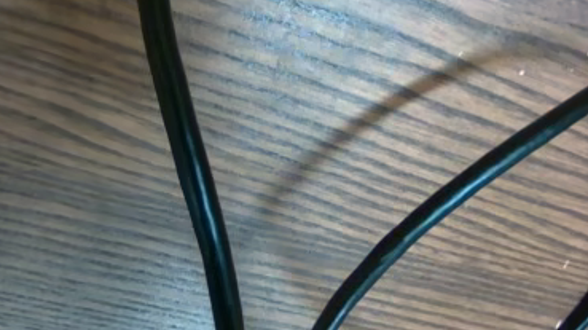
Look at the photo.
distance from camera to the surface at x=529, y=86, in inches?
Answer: Approximately 5.9 inches.
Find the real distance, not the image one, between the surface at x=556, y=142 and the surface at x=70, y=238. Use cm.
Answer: Approximately 14.0 centimeters.
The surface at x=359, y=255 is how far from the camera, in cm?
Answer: Approximately 15.4 centimeters.
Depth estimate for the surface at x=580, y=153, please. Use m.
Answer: Approximately 0.160 meters.
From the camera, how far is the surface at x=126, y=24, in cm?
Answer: Approximately 12.4 centimeters.
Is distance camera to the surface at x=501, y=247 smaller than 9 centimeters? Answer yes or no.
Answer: No.
